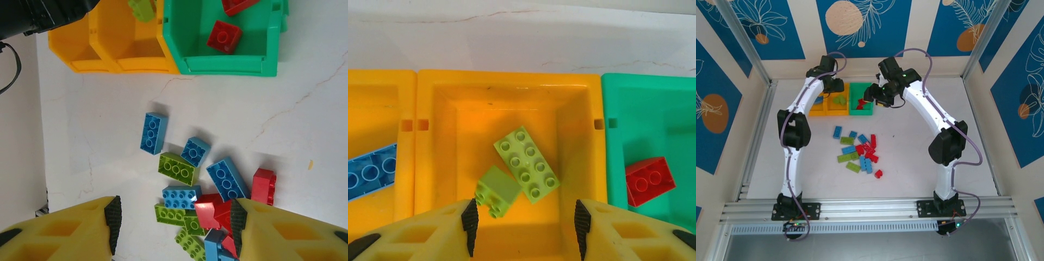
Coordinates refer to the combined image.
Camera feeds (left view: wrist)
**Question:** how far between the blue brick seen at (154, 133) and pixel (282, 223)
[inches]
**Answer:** 11.1 inches

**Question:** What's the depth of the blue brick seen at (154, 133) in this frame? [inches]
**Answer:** 13.5 inches

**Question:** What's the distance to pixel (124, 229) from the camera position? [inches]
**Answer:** 17.8 inches

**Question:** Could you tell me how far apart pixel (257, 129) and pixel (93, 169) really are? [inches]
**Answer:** 14.3 inches

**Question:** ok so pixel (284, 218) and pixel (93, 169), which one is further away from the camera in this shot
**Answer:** pixel (93, 169)

